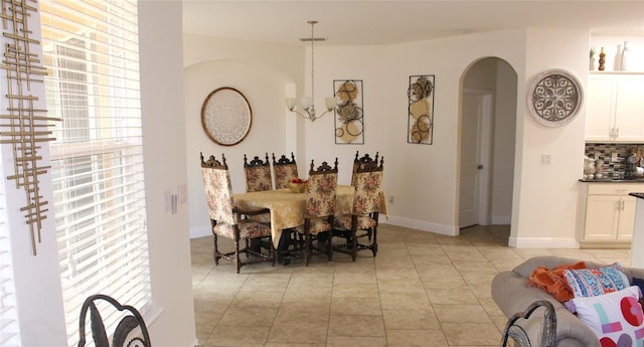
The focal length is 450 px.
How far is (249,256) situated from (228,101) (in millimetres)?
2282

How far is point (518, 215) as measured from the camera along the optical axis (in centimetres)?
562

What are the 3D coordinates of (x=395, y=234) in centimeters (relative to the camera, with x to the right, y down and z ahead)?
(103, 86, 632)

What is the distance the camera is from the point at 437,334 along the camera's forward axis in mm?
3402

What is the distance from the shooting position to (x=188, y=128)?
6000 millimetres

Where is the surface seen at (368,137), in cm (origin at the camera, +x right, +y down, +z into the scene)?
(71, -55, 688)

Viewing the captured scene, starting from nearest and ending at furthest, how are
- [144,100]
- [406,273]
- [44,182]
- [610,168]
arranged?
[44,182] < [144,100] < [406,273] < [610,168]

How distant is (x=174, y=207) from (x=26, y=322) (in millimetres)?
1293

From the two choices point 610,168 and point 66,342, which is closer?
point 66,342

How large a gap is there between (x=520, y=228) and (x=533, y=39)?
2.29 m

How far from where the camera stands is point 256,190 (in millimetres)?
5648

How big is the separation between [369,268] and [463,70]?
9.51 feet

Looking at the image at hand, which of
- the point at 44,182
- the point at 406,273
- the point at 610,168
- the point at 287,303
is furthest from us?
the point at 610,168

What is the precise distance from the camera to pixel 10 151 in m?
1.31

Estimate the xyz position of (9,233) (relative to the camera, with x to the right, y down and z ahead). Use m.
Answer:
(-0.90, 0.17, 1.30)

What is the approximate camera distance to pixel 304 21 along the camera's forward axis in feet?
16.3

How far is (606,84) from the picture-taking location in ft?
18.2

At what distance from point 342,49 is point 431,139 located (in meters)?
1.87

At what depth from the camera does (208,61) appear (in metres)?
5.91

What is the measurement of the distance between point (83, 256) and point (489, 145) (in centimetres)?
615

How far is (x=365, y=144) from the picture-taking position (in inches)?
271

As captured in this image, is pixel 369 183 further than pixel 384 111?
No
